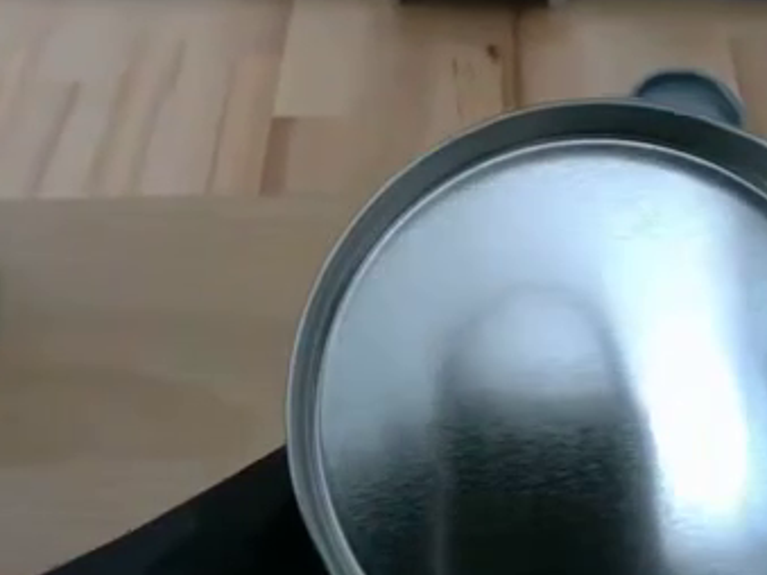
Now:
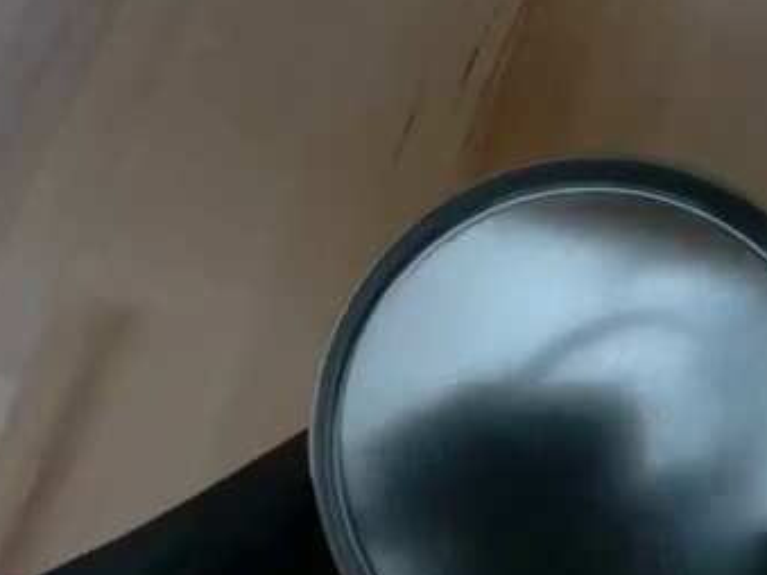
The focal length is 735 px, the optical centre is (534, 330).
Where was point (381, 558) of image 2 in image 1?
moved
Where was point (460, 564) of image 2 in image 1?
moved
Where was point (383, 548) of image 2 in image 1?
moved
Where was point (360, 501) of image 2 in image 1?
moved
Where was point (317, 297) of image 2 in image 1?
out of view
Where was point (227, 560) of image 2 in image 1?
on the gripper
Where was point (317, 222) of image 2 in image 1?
out of view
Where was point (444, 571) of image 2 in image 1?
moved
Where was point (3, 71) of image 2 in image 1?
out of view
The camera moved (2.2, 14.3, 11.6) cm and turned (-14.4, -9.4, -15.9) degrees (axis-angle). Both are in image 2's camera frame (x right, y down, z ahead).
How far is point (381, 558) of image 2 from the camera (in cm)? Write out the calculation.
Match in image 1: it moved, so can't triangulate
Depth: about 8.2 cm
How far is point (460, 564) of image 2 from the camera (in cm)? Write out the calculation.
Match in image 1: it moved, so can't triangulate
Depth: about 8.2 cm
